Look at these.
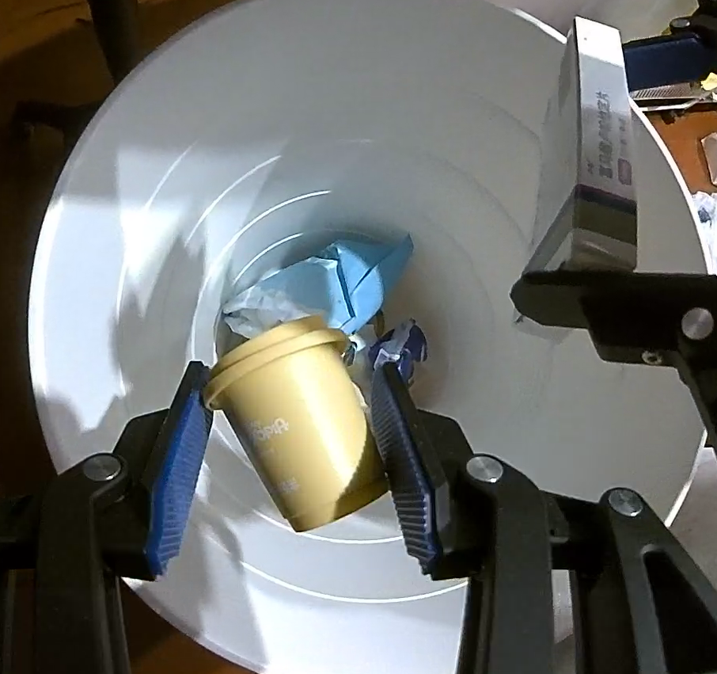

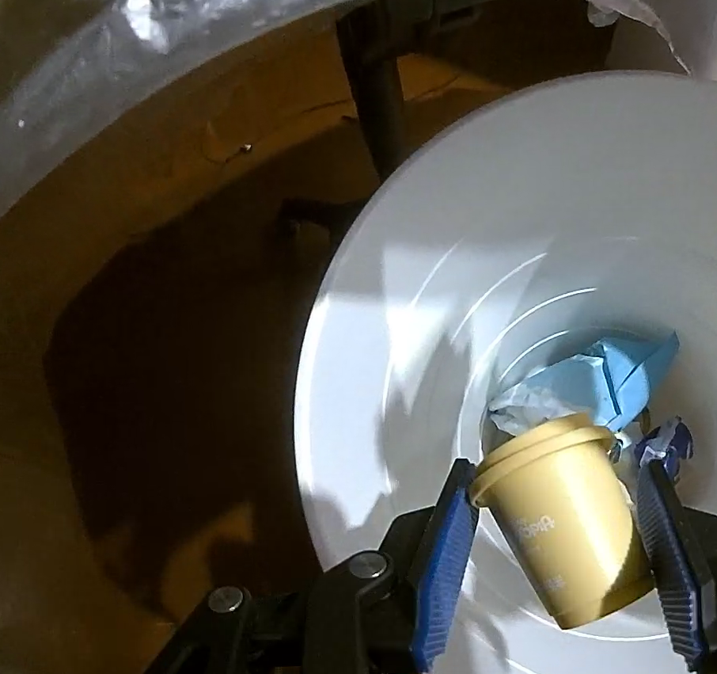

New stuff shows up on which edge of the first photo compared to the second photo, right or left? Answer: right
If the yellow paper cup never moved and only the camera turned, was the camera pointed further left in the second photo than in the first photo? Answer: yes
